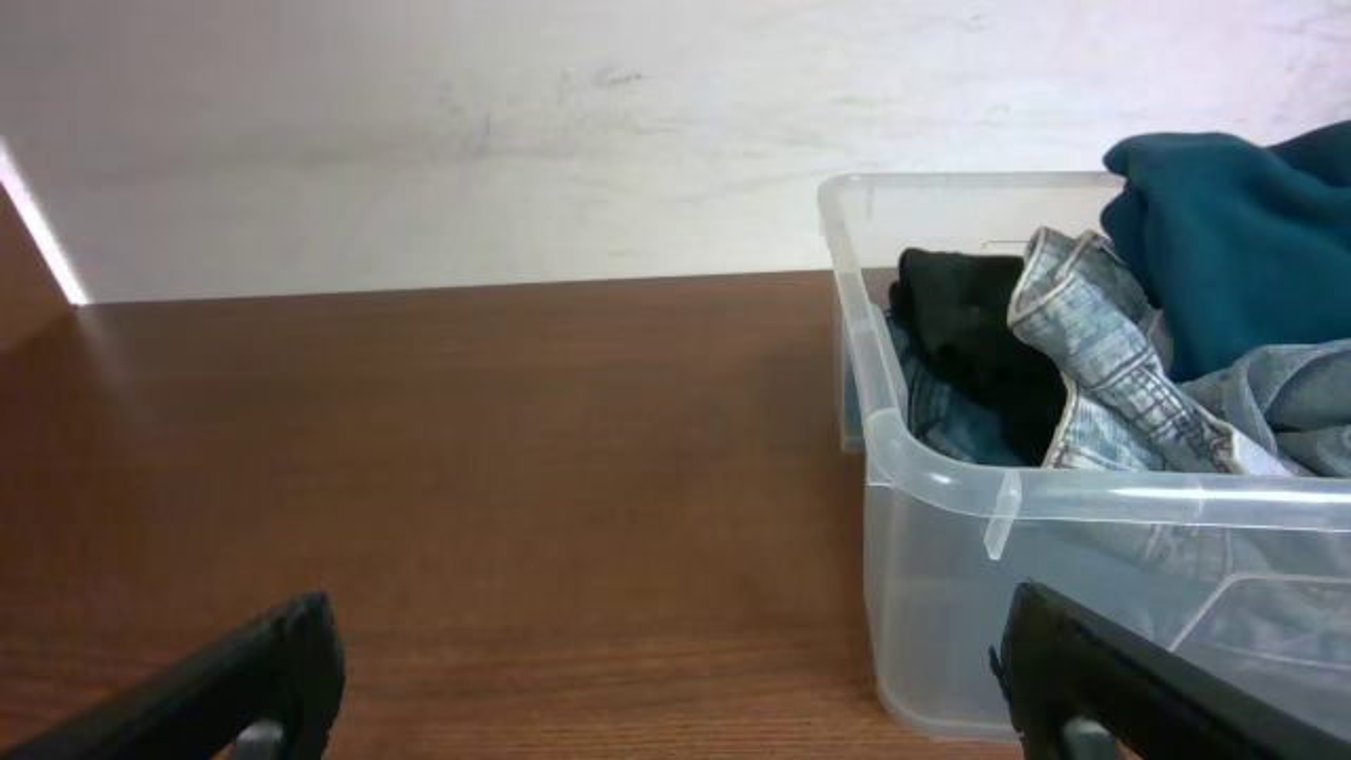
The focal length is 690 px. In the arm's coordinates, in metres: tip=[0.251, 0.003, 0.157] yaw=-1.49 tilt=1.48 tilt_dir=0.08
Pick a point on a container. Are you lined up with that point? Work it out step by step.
Container: at (1227, 583)
Where the gripper would land if lowered vertically: below the picture
Gap right in the picture ≈ 0.151 m
Gap up in the picture ≈ 0.069 m
Picture right, in the arm's axes = (cos(yaw), sin(yaw)) = (cos(-1.49), sin(-1.49)) = (0.081, -0.997)
Picture up, in the arm's axes = (-sin(yaw), cos(yaw)) = (0.997, 0.081)
Move = gap right × picture right + gap up × picture up = 0.151 × (0.081, -0.997) + 0.069 × (0.997, 0.081) = (0.081, -0.145) m
Goal = tip + move = (0.251, 0.003) + (0.081, -0.145) = (0.332, -0.142) m
Distance to move = √(0.081² + (-0.145)²) = 0.166 m
Lined up (within 0.02 m)? 0.166 ≥ 0.02, so no
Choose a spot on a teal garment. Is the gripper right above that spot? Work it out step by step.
Teal garment: at (1227, 220)
Where the gripper would land if lowered vertically: below the picture
Gap right in the picture ≈ 0.232 m
Gap up in the picture ≈ 0.218 m
Picture right, in the arm's axes = (cos(yaw), sin(yaw)) = (cos(-1.49), sin(-1.49)) = (0.081, -0.997)
Picture up, in the arm's axes = (-sin(yaw), cos(yaw)) = (0.997, 0.081)
Move = gap right × picture right + gap up × picture up = 0.232 × (0.081, -0.997) + 0.218 × (0.997, 0.081) = (0.236, -0.214) m
Goal = tip + move = (0.251, 0.003) + (0.236, -0.214) = (0.487, -0.211) m
Distance to move = √(0.236² + (-0.214)²) = 0.319 m
Lined up (within 0.02 m)? 0.319 ≥ 0.02, so no
